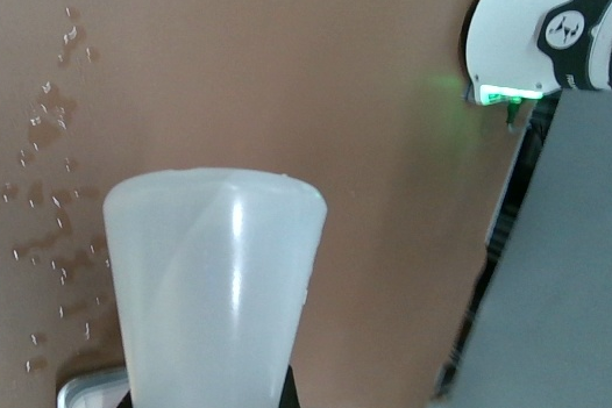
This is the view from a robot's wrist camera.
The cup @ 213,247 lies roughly three inches from the fingertips.
